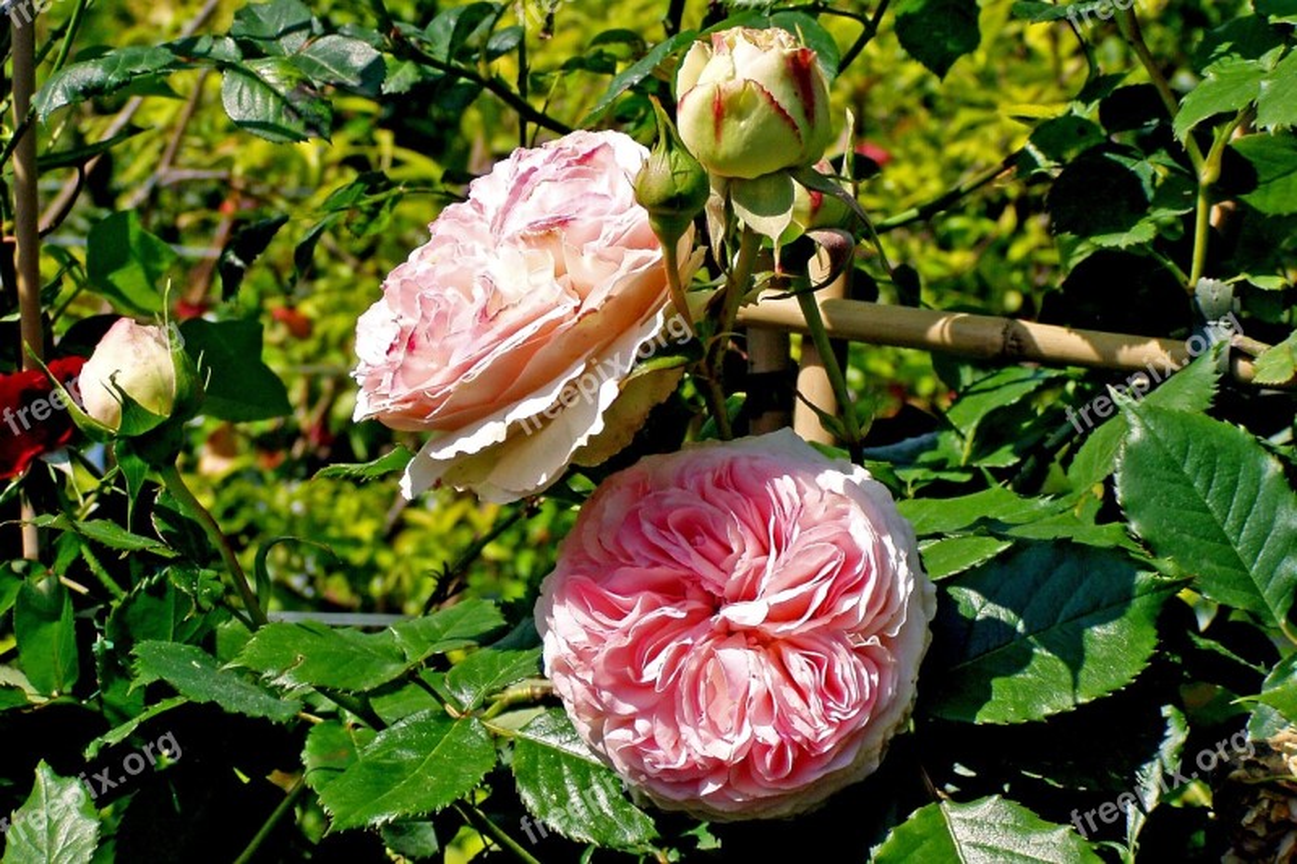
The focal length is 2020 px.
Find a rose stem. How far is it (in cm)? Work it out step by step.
Position in the image: (728, 325)
Edges: (722, 440), (746, 226)
Span in the image = √((746 - 722)² + (440 - 226)²) = 215 px
Real span ≈ 5.3 cm
Distance from the camera = focal length · real span / span in the image = 2020 · 5.3 / 215 = 49.8 cm
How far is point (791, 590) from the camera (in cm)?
48.6
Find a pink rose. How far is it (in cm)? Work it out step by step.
Position in the image: (738, 626)
Edges: (563, 697), (916, 551)
Span in the image = √((916 - 563)² + (697 - 551)²) = 382 px
Real span ≈ 9.3 cm
Distance from the camera = focal length · real span / span in the image = 2020 · 9.3 / 382 = 49.2 cm
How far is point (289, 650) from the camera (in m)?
0.537
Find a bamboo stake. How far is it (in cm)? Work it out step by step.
Position in the image: (983, 337)
Edges: (740, 313), (1255, 372)
Span in the image = √((1255 - 740)² + (372 - 313)²) = 518 px
Real span ≈ 15.6 cm
Distance from the camera = focal length · real span / span in the image = 2020 · 15.6 / 518 = 60.8 cm
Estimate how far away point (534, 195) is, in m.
0.506
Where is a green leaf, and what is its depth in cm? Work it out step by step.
Position in the image: (1041, 634)
Edges: (924, 680), (1168, 589)
Span in the image = √((1168 - 924)² + (680 - 589)²) = 260 px
Real span ≈ 6.6 cm
Distance from the camera = focal length · real span / span in the image = 2020 · 6.6 / 260 = 51.3 cm
